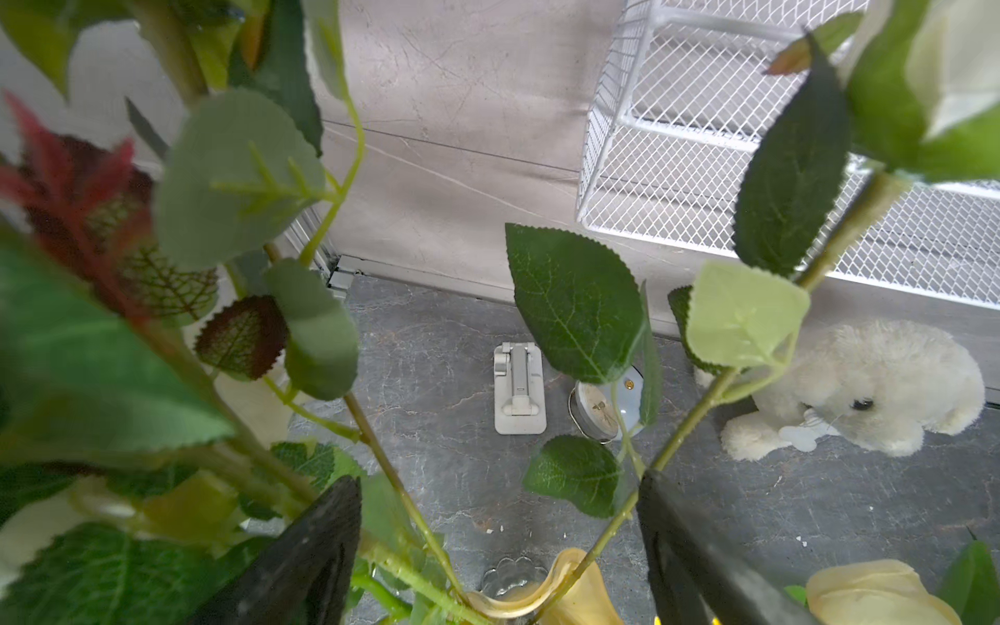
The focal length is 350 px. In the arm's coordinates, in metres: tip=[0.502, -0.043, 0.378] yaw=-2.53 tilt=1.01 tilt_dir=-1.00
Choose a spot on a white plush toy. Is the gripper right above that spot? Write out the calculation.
White plush toy: at (880, 380)
Going straight down, the gripper lands at: (479, 515)
Error right in the picture ≈ 0.333 m
Error up in the picture ≈ 0.090 m
Picture right, in the arm's axes = (cos(yaw), sin(yaw)) = (cos(-2.53), sin(-2.53)) = (-0.819, -0.574)
Picture up, in the arm's axes = (-sin(yaw), cos(yaw)) = (0.574, -0.819)
Move = error right × picture right + error up × picture up = 0.333 × (-0.819, -0.574) + 0.090 × (0.574, -0.819) = (-0.221, -0.265) m
New position = tip + move = (0.502, -0.043) + (-0.221, -0.265) = (0.281, -0.308) m
Distance to move = √((-0.221)² + (-0.265)²) = 0.345 m
Lined up (within 0.02 m)? 0.345 ≥ 0.02, so no
